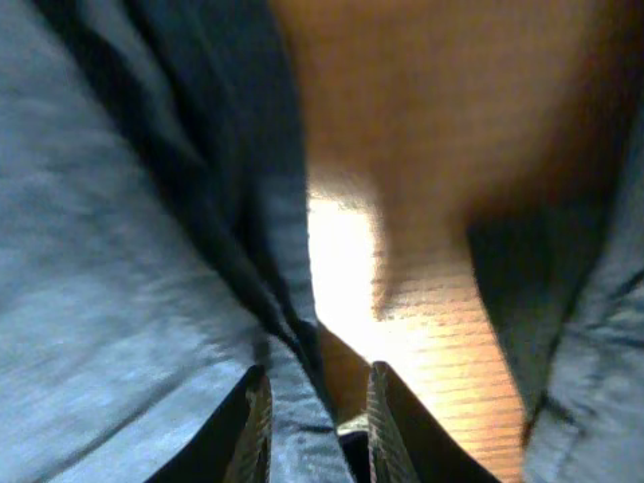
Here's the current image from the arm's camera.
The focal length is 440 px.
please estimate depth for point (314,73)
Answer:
0.076 m
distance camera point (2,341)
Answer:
0.106 m
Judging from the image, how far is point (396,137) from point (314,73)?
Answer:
0.019 m
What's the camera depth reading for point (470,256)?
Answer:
0.096 m
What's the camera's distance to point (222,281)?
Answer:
0.095 m
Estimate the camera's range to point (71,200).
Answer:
0.087 m
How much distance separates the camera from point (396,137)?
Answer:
0.082 m
